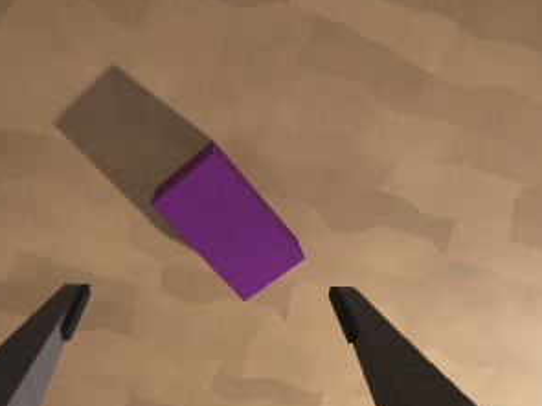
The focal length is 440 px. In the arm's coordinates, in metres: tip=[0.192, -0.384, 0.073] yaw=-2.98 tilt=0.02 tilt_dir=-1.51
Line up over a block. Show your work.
Block: pixel (226, 223)
Spot straight below the gripper: (210, 219)
Offset right in the image ≈ 0.007 m
Offset up in the image ≈ -0.001 m
Image right, in the arm's axes = (cos(yaw), sin(yaw)) = (cos(-2.98), sin(-2.98)) = (-0.987, -0.161)
Image up, in the arm's axes = (-sin(yaw), cos(yaw)) = (0.161, -0.987)
Move = offset right × image right + offset up × image up = 0.007 × (-0.987, -0.161) + (-0.001) × (0.161, -0.987) = (-0.007, 0.000) m
New position = tip + move = (0.192, -0.384) + (-0.007, 0.000) = (0.185, -0.384) m
Length of the move = √((-0.007)² + 0.000²) = 0.007 m
Already lined up (within 0.02 m)? 0.007 < 0.02, so yes
